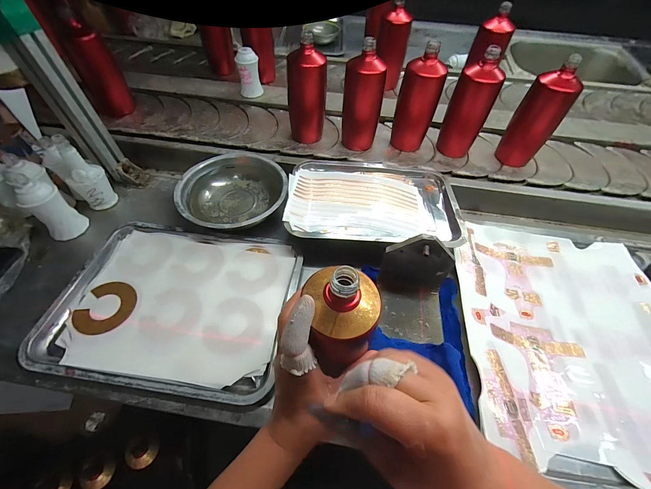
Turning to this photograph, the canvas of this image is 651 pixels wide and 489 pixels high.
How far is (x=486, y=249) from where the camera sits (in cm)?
50.8

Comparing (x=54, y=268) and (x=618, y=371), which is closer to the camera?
(x=618, y=371)

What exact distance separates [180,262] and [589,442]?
0.614m

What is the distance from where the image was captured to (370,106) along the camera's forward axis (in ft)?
1.959

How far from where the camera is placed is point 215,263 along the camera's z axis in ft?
1.586

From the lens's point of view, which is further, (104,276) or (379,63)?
(379,63)

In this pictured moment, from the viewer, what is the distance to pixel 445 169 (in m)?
0.636

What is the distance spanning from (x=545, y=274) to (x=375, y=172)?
35.4cm

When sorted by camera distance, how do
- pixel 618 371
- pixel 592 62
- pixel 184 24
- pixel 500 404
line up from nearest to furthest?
pixel 500 404, pixel 618 371, pixel 184 24, pixel 592 62

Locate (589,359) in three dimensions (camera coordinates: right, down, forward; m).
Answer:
(0.375, 0.163, 0.408)

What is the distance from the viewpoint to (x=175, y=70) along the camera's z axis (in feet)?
2.949

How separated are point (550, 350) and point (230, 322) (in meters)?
0.466

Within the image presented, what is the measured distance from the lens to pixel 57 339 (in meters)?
0.401

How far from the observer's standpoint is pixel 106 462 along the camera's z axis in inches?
25.63

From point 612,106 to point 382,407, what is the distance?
1.154 meters

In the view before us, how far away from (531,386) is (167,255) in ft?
1.885

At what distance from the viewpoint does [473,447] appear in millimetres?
184

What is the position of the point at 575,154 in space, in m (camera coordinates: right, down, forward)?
(0.595, -0.213, 0.682)

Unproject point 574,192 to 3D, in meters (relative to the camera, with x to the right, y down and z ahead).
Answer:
(0.523, -0.109, 0.603)

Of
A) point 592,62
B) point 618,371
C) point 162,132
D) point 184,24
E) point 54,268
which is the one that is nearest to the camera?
point 618,371

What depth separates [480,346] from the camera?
1.295 ft

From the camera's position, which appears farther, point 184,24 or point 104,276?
point 184,24

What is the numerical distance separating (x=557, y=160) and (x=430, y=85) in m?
0.366
